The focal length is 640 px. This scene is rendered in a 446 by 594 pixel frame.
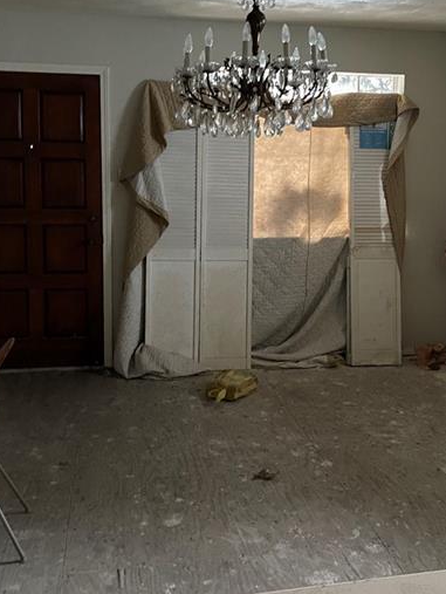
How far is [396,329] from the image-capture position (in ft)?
15.9

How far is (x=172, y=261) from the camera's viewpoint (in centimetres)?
458

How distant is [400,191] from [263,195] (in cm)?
102

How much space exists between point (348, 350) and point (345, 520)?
215 cm

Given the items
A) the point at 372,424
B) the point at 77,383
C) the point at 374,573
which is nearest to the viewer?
the point at 374,573

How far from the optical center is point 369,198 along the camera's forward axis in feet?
15.5

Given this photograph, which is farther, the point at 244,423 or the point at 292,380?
the point at 292,380

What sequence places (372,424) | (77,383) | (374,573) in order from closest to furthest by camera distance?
(374,573)
(372,424)
(77,383)

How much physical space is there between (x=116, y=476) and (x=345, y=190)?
2.70m

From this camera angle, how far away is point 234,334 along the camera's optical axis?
472 cm

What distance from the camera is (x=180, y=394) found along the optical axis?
4.30 meters

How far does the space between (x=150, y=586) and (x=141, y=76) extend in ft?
10.6

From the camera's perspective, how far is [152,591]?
7.90 ft

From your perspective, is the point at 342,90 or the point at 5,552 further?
the point at 342,90

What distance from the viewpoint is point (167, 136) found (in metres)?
4.42

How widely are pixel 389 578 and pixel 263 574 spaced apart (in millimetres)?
709

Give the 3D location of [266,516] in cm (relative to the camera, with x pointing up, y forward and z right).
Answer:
(-94, 287, 19)

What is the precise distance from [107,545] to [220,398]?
1.59 m

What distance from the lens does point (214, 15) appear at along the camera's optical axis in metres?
4.20

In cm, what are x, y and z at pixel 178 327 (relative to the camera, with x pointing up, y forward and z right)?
(-21, 465, -31)

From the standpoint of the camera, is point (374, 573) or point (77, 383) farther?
point (77, 383)

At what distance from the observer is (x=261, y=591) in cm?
239

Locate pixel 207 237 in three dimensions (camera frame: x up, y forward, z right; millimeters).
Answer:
(429, 4597, -108)
